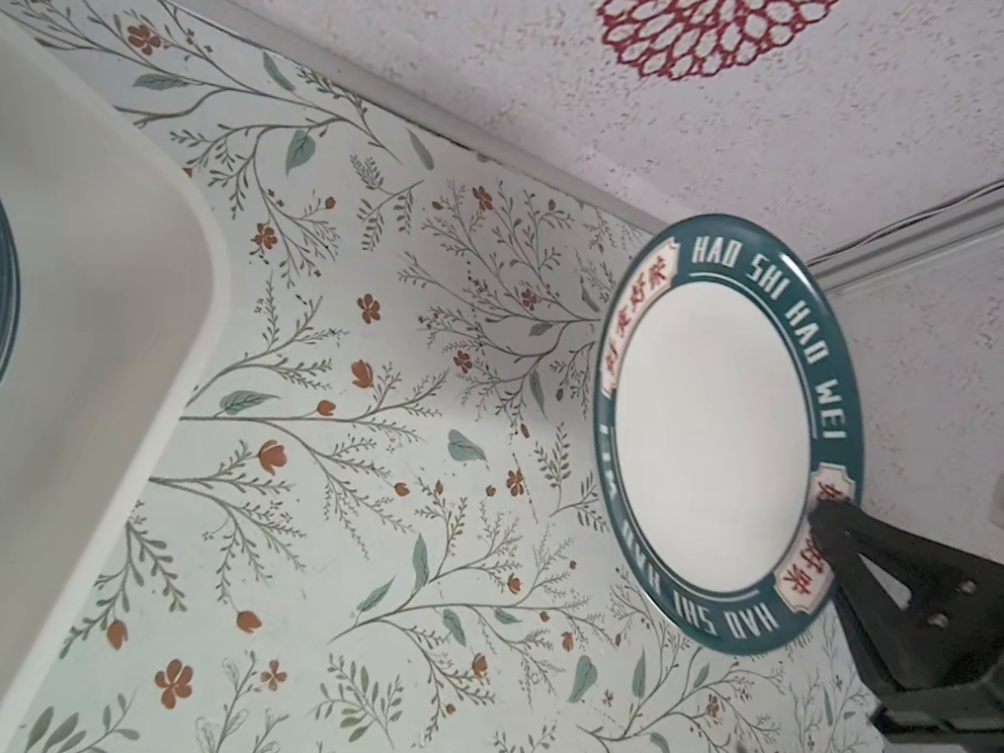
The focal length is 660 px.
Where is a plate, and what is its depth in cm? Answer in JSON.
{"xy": [727, 411], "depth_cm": 30.4}
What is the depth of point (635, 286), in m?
0.266
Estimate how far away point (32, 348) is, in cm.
26.8
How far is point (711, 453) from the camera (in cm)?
29.7
